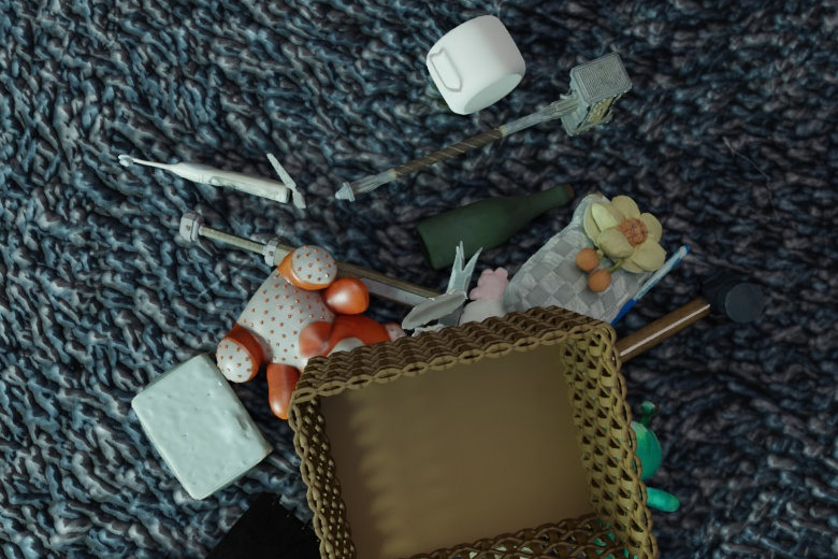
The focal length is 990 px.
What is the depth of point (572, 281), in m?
0.961
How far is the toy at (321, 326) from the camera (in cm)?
100.3
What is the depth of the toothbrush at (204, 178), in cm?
106.1
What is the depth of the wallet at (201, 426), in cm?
101.1
